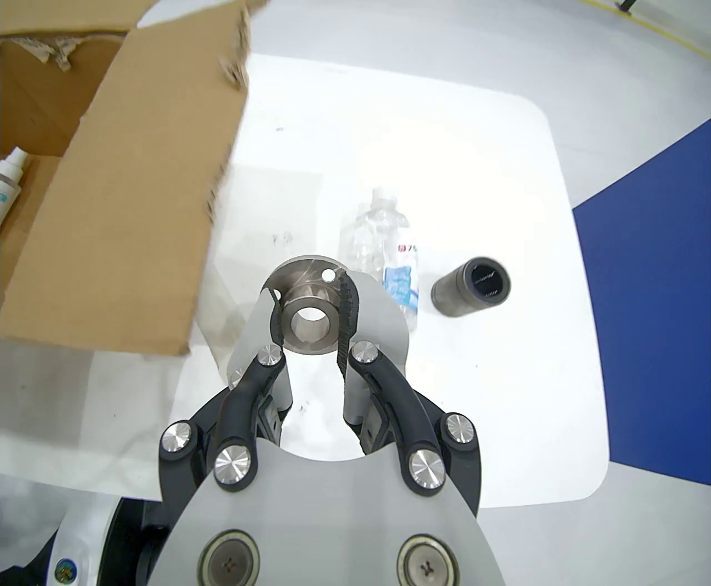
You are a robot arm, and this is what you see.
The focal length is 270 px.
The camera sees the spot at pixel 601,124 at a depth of one hundred thirty-nine centimetres.
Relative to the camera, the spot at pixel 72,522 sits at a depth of fifty-one centimetres.
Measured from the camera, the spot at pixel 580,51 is one hundred fifty-six centimetres away.
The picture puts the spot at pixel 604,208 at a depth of fifty-nine centimetres.
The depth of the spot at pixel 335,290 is eleven centimetres.
